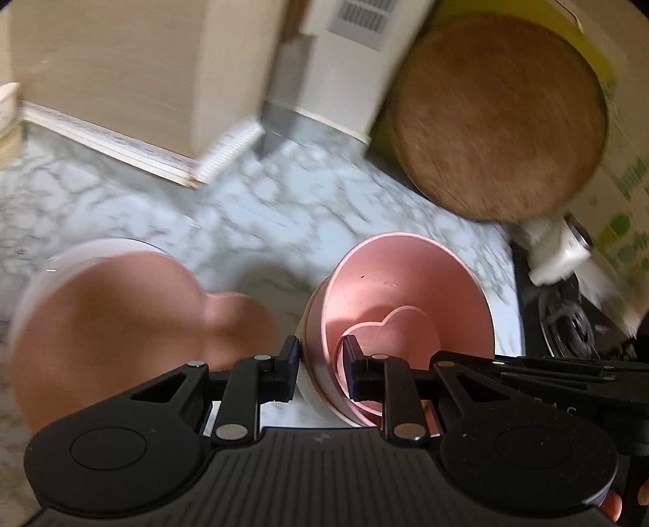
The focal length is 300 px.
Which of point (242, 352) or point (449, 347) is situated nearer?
point (449, 347)

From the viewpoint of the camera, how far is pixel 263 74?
1.033 feet

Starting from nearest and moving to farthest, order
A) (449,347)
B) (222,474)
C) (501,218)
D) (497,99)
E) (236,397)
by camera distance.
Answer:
(222,474), (236,397), (449,347), (497,99), (501,218)

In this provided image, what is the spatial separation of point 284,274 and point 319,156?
0.812 ft

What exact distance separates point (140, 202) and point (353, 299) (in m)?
0.295

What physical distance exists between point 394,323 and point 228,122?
0.929ft

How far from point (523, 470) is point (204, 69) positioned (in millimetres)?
303

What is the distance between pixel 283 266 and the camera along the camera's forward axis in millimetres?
331

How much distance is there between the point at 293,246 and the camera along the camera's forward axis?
352 millimetres

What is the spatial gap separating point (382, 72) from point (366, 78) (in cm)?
2.6

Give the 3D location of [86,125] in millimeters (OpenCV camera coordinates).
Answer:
(-306, -188, 273)

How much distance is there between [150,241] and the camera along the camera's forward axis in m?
0.295

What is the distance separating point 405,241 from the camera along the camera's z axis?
0.162 m

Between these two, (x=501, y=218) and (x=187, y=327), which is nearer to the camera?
(x=187, y=327)

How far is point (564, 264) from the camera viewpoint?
1.323 ft

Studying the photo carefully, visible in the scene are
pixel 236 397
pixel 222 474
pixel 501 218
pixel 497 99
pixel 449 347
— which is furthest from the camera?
pixel 501 218

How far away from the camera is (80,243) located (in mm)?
260

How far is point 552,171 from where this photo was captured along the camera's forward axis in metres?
0.373

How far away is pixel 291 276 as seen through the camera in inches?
12.88

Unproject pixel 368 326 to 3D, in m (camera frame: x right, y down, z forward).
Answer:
(0.027, 0.033, 0.170)

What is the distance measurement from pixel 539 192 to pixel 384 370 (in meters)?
0.507

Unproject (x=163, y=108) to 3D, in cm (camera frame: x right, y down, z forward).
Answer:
(-15.4, -15.7, 23.7)

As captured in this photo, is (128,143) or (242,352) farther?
(128,143)
